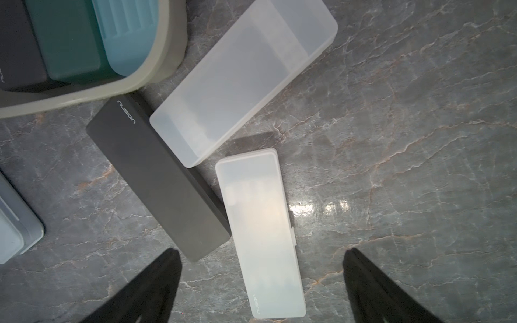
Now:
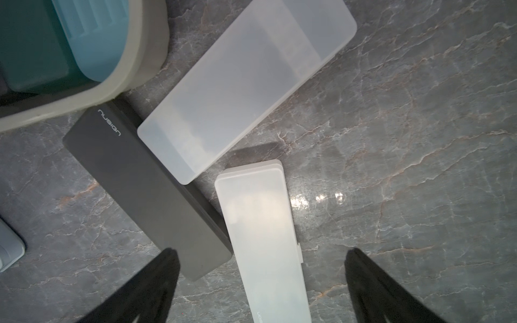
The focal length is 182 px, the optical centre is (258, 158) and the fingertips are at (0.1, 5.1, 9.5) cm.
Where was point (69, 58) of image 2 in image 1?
[101, 54]
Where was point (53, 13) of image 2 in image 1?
[93, 17]
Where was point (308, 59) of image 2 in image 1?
[297, 56]
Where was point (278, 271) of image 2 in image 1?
[274, 257]
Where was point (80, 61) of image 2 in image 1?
[111, 58]
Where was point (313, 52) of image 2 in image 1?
[302, 49]
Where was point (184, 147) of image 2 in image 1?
[190, 134]
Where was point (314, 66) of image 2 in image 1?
[302, 61]
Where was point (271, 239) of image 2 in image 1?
[267, 225]
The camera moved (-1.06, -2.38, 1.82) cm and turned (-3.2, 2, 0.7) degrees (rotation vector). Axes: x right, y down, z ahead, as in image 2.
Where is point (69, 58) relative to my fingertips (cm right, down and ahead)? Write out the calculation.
Match in image 1: (101, 54)
Lens distortion: small, but non-square pixels can throw off triangulation
Depth by eye ≈ 15.4 cm
Right of the camera ≈ -16.2 cm
Down from the camera ≈ -7.9 cm
From the fingertips = (right, down, depth) - fingertips = (-16.2, -7.9, 15.4) - (0.1, 5.1, 9.5) = (-16.3, -13.0, 5.9) cm
Would closing now pinch that exact spot? no
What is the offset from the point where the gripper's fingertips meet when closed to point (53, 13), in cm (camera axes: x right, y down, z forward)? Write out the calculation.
Match in image 1: (93, 17)
Lens distortion: small, but non-square pixels can throw off triangulation
Depth by eye ≈ 14.7 cm
Right of the camera ≈ -16.7 cm
Down from the camera ≈ -10.9 cm
From the fingertips = (right, down, depth) - fingertips = (-16.7, -10.9, 14.7) - (0.1, 5.1, 9.5) = (-16.8, -16.0, 5.2) cm
Would closing now pinch that exact spot? no
